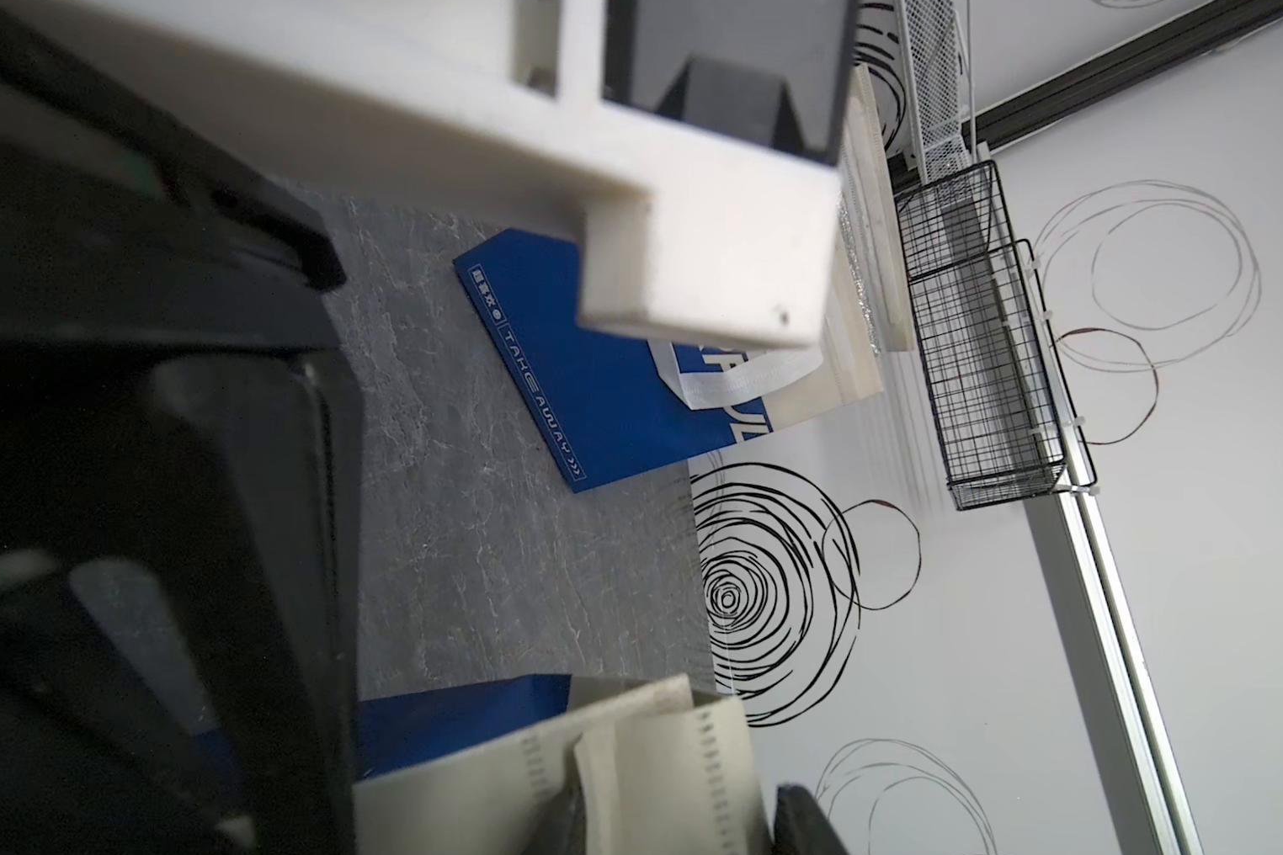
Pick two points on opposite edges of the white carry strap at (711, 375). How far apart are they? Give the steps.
Physical size ≈ 10.0 cm
Edges: (658, 374), (798, 379)
Apparent size = √((798 − 658)² + (379 − 374)²) = 140 px
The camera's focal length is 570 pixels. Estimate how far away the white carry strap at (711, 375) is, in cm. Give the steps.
Depth = focal length × physical size ÷ apparent size = 570 × 10.0 ÷ 140 = 40.7 cm
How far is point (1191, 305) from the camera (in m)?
0.571
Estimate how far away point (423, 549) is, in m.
0.355
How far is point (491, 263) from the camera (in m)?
0.416
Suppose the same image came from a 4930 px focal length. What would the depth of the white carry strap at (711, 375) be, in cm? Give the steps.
Depth = focal length × physical size ÷ apparent size = 4930 × 10.0 ÷ 140 = 352.1 cm
